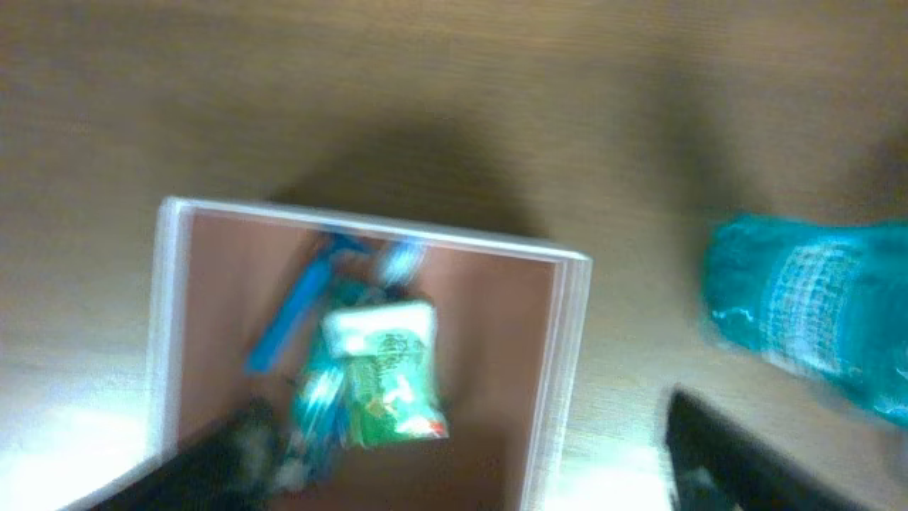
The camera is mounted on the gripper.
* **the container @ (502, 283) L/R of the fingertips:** right
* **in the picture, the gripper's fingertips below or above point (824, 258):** below
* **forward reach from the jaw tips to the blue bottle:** 4.4 inches
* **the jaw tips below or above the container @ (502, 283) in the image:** below
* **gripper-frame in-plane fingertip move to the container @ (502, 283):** right by 1.3 inches and down by 2.7 inches
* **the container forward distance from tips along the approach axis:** 7.5 inches
